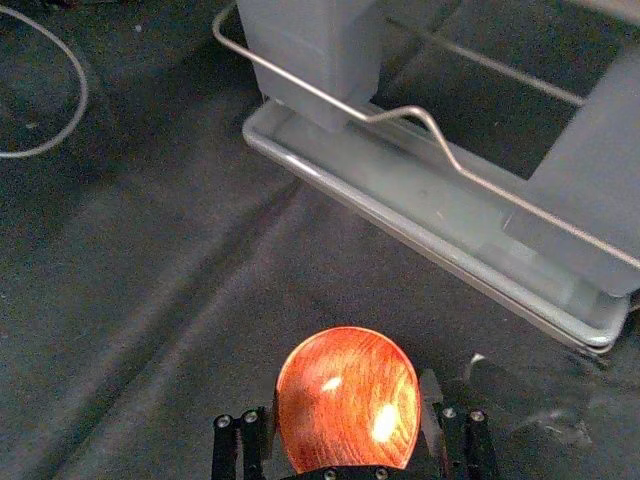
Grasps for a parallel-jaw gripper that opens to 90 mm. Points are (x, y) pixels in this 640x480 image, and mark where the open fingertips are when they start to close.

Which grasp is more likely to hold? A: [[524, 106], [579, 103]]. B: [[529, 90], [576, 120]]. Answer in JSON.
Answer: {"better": "A", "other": "slips"}

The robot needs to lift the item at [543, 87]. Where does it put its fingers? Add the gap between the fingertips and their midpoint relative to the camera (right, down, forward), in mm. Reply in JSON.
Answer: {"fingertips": [[522, 102], [570, 97]], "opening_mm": 34, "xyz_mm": [156, -97, 268]}

